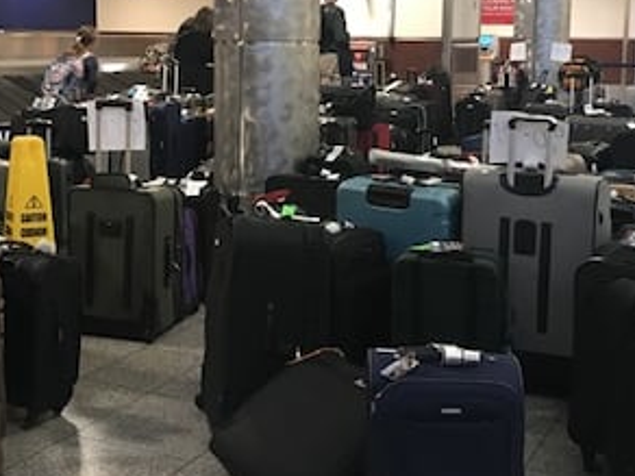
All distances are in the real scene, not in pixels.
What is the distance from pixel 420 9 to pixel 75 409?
7.86 m

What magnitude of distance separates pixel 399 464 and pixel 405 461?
0.06 feet

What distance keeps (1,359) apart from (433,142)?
20.2ft

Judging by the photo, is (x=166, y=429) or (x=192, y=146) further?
(x=192, y=146)

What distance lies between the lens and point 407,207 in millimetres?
4220

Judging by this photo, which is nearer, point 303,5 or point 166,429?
point 166,429

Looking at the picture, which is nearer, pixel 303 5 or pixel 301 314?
pixel 301 314

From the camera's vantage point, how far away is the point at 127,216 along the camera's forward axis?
4.85 metres

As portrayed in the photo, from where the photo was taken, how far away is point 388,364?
2950mm

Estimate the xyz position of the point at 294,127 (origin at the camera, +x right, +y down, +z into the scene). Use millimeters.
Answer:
(-114, -551, 5241)

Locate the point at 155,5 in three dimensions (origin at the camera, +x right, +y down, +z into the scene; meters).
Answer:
(-3.47, -4.98, 22.30)

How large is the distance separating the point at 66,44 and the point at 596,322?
661 inches

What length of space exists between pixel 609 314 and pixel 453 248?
66 centimetres

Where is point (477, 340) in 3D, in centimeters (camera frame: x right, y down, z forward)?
(55, 35, 372)

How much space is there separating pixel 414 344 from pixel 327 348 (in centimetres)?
32

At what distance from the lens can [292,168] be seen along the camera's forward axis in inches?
206

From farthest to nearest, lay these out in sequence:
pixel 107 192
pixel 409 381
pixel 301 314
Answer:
1. pixel 107 192
2. pixel 301 314
3. pixel 409 381

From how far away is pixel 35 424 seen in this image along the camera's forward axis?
3927mm

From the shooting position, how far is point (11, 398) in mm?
3880

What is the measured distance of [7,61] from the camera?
16.4 m

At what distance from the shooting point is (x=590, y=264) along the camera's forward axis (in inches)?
143

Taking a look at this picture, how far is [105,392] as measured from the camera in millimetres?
4328

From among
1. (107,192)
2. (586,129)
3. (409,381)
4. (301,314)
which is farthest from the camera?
(586,129)
